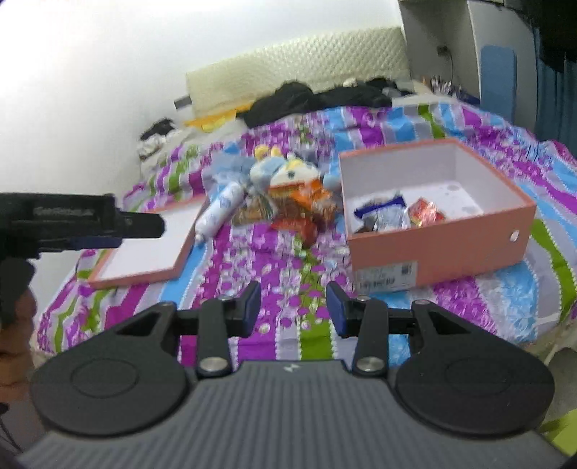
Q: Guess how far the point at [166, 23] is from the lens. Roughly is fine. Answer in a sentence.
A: The point at [166, 23] is at a depth of 1.67 m.
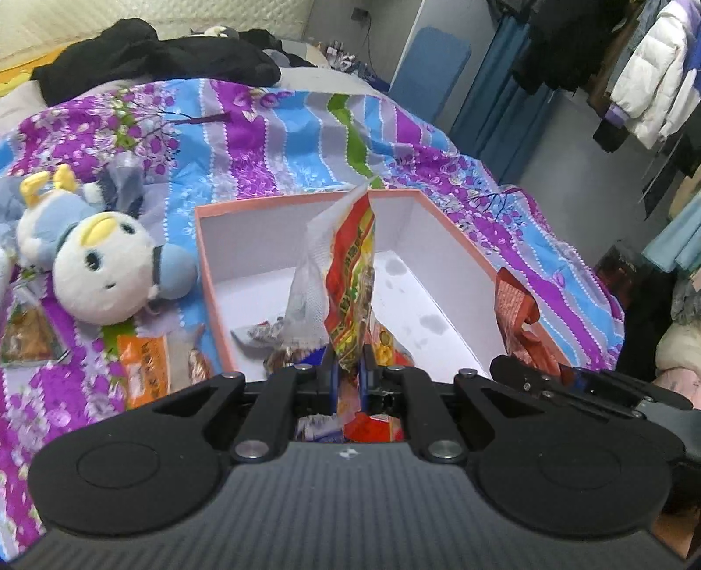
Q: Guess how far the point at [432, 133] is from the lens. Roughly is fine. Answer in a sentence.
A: The point at [432, 133] is at a depth of 0.84 m.
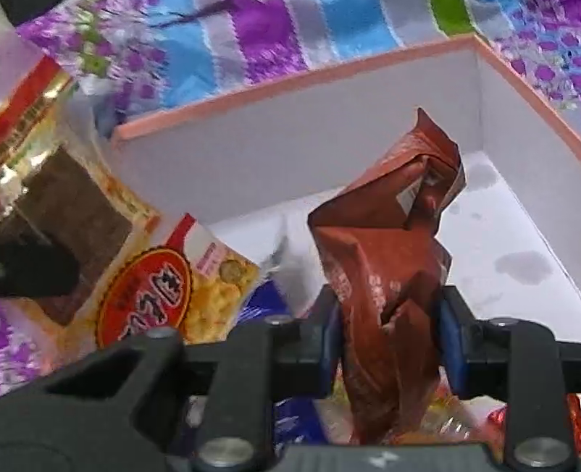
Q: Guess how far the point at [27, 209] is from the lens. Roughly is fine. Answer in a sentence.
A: The point at [27, 209] is at a depth of 0.19 m.
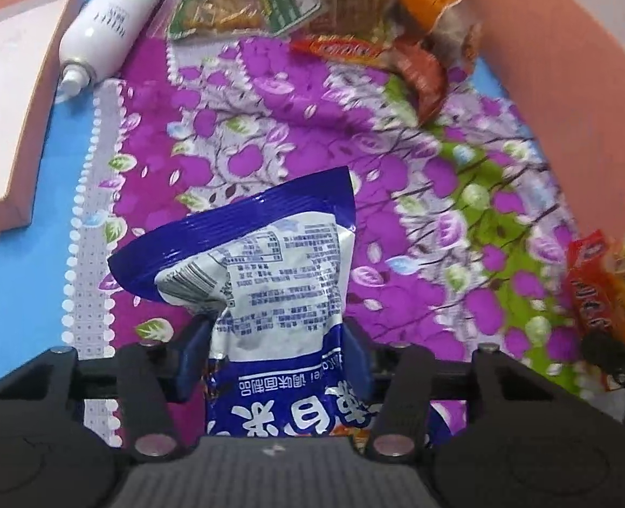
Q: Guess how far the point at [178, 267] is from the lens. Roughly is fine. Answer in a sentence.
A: The point at [178, 267] is at a depth of 0.14 m.
